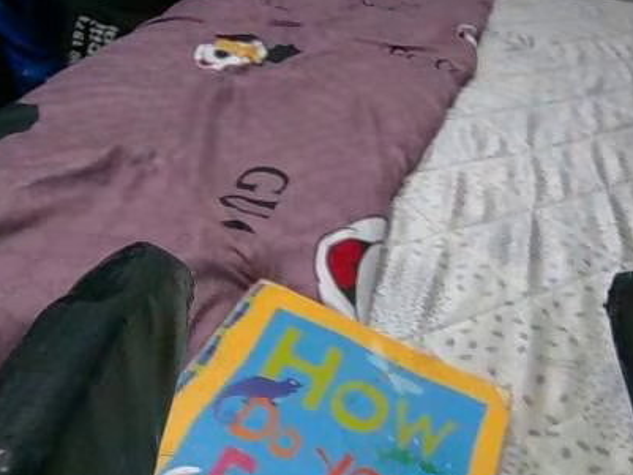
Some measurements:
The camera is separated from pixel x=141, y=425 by 81mm.
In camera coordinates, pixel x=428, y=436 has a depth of 332mm.
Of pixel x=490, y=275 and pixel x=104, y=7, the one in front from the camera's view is pixel x=490, y=275.
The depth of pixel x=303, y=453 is 312mm.
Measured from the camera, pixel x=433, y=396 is 353mm away.
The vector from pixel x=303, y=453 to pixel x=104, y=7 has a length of 1079mm.
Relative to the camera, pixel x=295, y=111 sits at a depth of 638mm.
